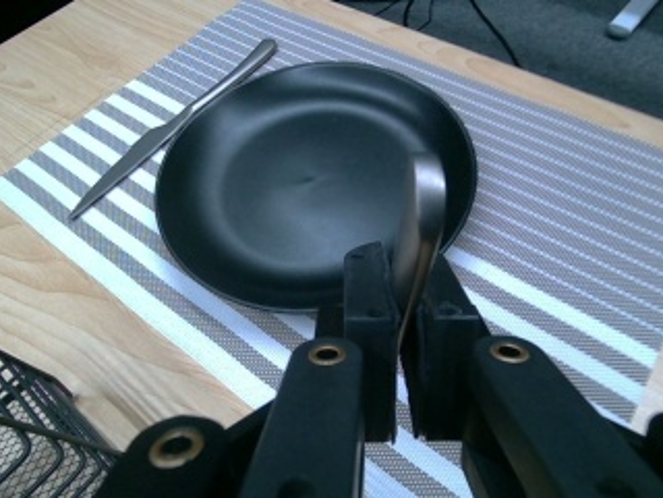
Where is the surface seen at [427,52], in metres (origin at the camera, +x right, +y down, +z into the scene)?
(0.084, -0.169, 0.385)

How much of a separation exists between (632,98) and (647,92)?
0.174 ft

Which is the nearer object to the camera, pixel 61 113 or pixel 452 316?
pixel 452 316

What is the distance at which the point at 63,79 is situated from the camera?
42.0 centimetres

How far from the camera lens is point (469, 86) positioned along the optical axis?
358 millimetres

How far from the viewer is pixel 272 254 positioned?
28.8 centimetres

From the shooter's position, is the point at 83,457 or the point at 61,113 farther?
the point at 61,113

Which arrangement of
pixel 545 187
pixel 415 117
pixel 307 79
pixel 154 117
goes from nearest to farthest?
pixel 545 187 < pixel 415 117 < pixel 307 79 < pixel 154 117

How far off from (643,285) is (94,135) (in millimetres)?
412

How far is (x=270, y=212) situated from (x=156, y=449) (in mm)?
253

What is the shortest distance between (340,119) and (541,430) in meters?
0.310

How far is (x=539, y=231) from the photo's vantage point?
11.10 inches

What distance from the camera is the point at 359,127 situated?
0.333 metres

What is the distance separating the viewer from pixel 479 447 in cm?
7.1

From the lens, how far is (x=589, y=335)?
24.5cm

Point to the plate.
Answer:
[307,177]

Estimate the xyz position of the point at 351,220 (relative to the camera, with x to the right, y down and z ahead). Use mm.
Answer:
(13, -18, 294)

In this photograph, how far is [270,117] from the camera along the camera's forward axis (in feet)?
1.135
